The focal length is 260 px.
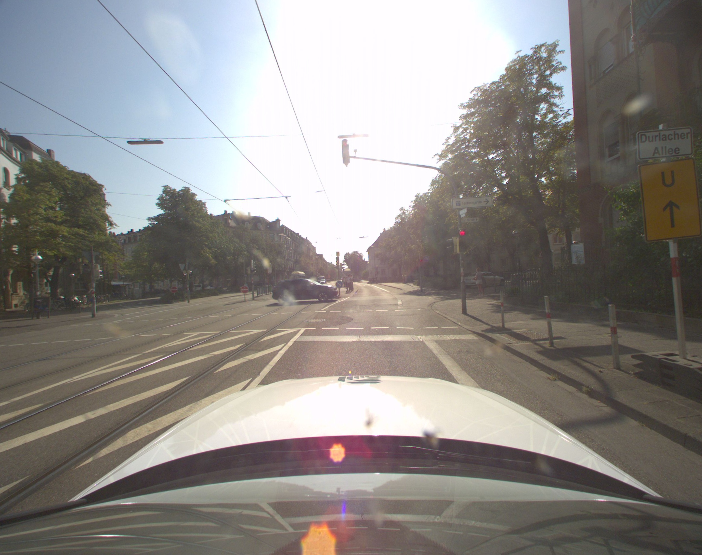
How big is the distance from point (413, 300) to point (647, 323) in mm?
10533

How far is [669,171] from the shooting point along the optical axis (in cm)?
305

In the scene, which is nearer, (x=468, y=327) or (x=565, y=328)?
(x=565, y=328)

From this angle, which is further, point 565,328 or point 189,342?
point 189,342

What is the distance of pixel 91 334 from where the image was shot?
31.3 feet

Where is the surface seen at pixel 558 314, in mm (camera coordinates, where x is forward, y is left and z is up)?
(7678, -5918, -1108)

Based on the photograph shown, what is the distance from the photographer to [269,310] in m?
13.4

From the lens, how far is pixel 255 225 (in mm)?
72711

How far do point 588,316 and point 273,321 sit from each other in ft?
31.5

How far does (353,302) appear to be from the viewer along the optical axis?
15815 mm

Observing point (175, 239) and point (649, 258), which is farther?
point (175, 239)

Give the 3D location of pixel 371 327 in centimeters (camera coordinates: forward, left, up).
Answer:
(778, -48, -150)

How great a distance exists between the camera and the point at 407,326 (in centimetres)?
774

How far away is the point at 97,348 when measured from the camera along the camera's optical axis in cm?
655

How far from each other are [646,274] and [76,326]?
68.1 ft

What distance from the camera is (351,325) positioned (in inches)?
323

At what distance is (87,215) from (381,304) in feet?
115

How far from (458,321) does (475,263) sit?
56.5 meters

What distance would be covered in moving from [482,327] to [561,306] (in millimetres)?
3010

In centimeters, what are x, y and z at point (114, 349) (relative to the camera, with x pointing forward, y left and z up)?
(643, 591, -179)

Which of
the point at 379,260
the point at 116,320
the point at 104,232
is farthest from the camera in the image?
the point at 379,260

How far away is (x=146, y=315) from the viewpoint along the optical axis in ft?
48.7

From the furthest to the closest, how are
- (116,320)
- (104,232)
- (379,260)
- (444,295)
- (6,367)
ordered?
(379,260) → (104,232) → (444,295) → (116,320) → (6,367)
